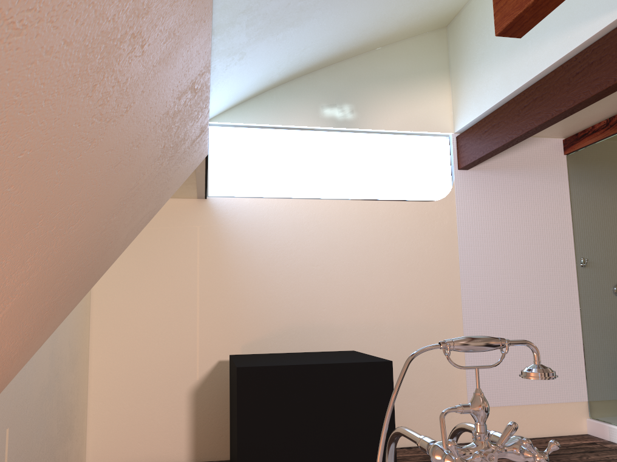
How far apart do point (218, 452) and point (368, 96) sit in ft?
9.94

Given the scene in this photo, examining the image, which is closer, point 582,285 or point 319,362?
point 319,362

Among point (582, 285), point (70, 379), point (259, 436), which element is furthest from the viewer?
point (582, 285)

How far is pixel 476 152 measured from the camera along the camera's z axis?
422 cm

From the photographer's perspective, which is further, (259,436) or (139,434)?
(139,434)

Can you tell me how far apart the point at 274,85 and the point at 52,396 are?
2745 millimetres

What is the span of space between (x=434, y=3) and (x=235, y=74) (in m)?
1.70

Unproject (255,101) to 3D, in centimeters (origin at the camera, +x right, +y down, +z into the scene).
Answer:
(-42, -103, 431)

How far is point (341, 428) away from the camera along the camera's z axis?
291cm

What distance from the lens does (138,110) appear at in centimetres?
89

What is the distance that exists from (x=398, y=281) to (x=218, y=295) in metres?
1.41

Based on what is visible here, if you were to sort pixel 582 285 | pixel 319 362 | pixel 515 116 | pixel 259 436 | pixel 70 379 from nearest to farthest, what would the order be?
pixel 259 436
pixel 319 362
pixel 70 379
pixel 515 116
pixel 582 285

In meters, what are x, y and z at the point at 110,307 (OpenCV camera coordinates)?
(-1.41, 0.55, 3.81)

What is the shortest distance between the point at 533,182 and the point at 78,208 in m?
4.38

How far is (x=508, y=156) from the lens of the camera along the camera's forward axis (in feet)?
15.2

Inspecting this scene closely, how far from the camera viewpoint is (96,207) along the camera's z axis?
1.05 meters

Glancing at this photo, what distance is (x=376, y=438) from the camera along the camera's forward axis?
294cm

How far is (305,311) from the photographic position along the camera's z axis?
13.4ft

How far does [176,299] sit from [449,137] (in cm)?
261

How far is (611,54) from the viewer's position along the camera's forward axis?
2.86 metres

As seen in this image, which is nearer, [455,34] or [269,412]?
[269,412]

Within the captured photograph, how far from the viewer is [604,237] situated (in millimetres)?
4253

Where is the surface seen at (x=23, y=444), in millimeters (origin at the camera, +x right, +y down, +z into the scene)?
(-1282, 959, 2383)
